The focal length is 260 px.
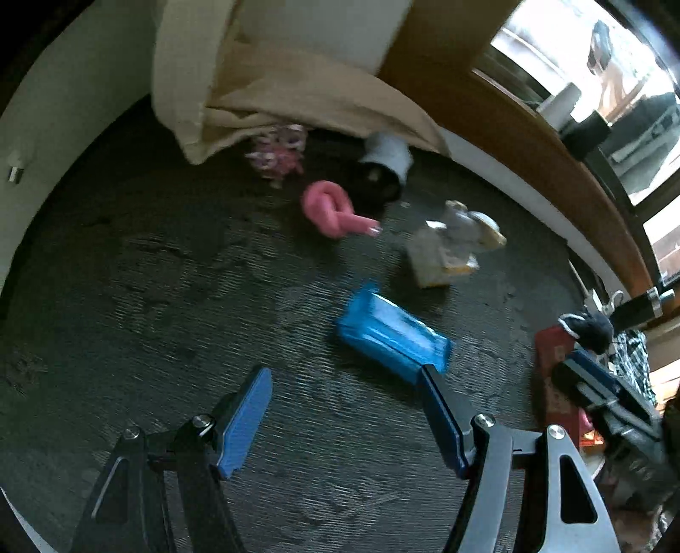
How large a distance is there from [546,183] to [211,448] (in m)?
0.572

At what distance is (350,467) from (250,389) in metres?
0.128

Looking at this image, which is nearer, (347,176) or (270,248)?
(270,248)

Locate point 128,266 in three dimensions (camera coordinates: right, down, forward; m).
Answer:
(-0.187, -0.029, 0.170)

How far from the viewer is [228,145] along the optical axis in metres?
0.235

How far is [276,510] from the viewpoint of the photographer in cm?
14.2

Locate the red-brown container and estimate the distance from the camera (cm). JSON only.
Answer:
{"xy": [556, 406], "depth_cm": 23.0}

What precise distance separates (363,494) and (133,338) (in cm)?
21.7

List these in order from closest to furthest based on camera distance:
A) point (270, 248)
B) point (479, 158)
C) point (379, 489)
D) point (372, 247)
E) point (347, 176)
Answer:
point (379, 489) → point (270, 248) → point (372, 247) → point (347, 176) → point (479, 158)

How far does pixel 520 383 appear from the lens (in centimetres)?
24.9

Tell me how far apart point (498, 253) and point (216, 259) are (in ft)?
1.121

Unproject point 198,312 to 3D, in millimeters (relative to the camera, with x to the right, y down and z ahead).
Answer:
(-111, 10, 180)

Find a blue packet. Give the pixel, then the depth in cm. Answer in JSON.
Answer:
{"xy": [392, 335], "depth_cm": 19.9}

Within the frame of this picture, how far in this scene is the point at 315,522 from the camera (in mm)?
145

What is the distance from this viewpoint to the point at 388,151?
0.238m

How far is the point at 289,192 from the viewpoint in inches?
9.66

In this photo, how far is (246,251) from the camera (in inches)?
8.25

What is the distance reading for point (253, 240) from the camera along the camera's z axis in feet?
0.707

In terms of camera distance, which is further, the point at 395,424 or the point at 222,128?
the point at 222,128

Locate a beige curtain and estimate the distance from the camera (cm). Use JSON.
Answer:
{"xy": [271, 84], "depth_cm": 21.9}
